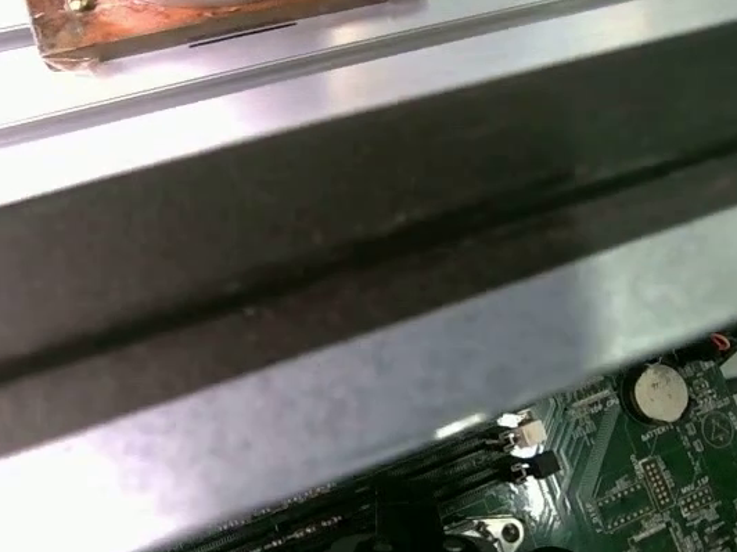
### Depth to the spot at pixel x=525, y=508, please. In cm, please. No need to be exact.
17 cm

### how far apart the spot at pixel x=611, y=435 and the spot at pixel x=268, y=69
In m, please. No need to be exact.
0.18 m

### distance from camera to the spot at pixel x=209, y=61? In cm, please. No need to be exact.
22 cm

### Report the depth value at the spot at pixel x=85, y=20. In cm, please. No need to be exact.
21 cm

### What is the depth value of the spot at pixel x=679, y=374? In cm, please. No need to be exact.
19 cm

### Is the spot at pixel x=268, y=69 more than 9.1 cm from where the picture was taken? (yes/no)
Yes

